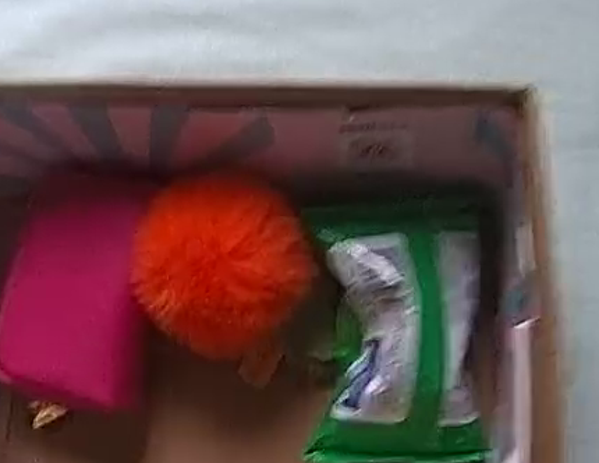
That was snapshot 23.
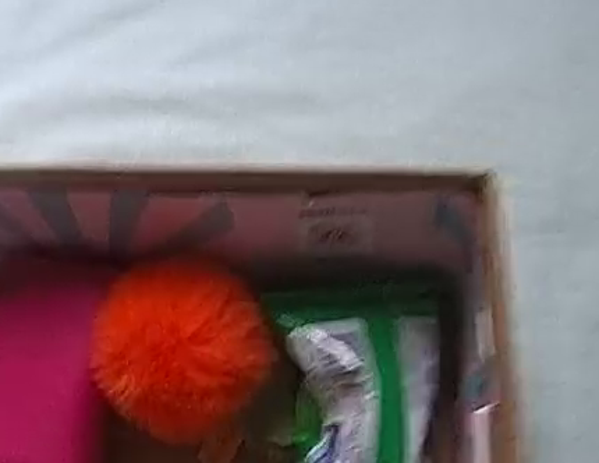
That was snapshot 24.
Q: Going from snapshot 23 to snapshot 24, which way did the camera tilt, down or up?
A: up
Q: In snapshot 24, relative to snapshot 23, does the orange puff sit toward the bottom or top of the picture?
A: bottom
